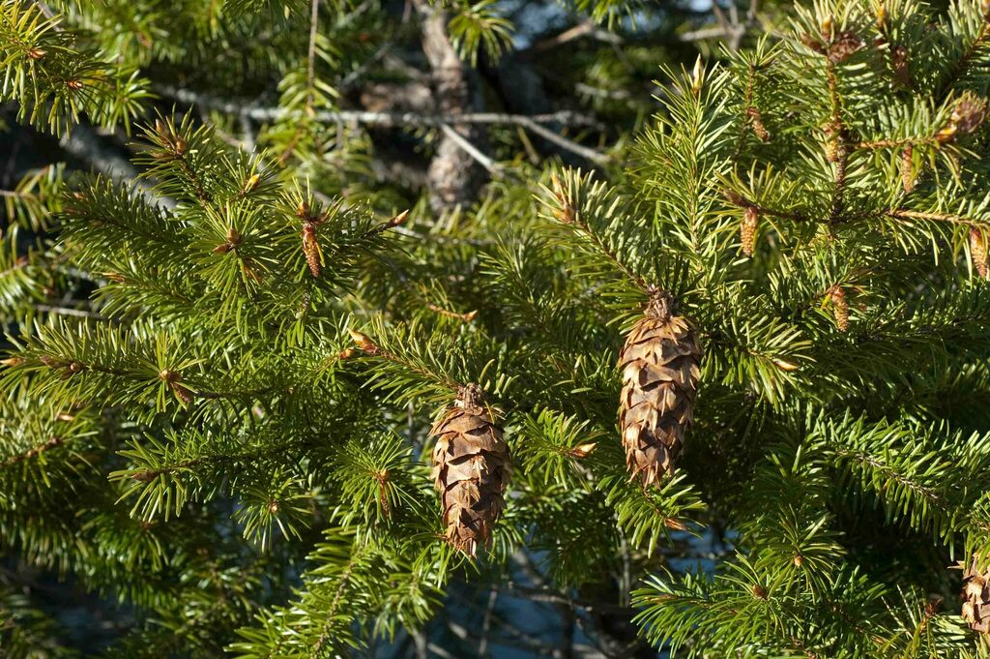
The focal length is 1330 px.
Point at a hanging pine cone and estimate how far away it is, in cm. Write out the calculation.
Position in the image: (656, 388)
Edge pixels: (649, 484), (666, 293)
Apparent size = sqrt((666 - 649)^2 + (484 - 293)^2) = 192 px
Real size: about 7.3 cm
Distance from the camera = focal length * real size / apparent size = 1330 * 7.3 / 192 = 50.6 cm
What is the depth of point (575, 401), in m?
0.557
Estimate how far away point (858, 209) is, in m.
0.520
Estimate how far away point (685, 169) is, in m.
0.543
